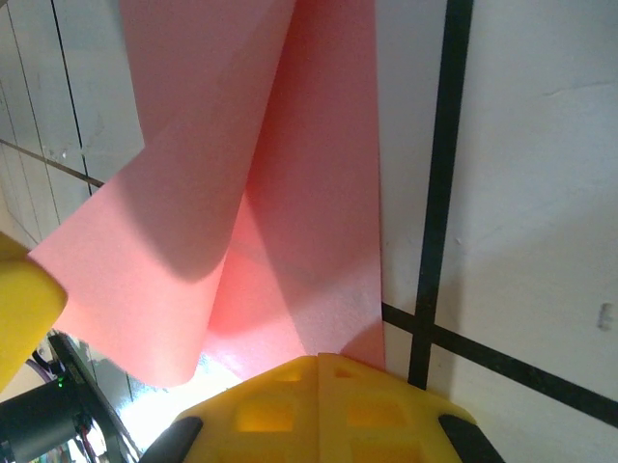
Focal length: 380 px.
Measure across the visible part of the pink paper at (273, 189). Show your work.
Real span ≈ 5.7 cm
Opposite edges: (96, 194), (378, 187)
Span in the image = √((378 - 96)² + (194 - 187)²) = 282 px
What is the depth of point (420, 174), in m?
0.063
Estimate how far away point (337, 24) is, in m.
0.068
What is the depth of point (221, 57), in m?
0.094
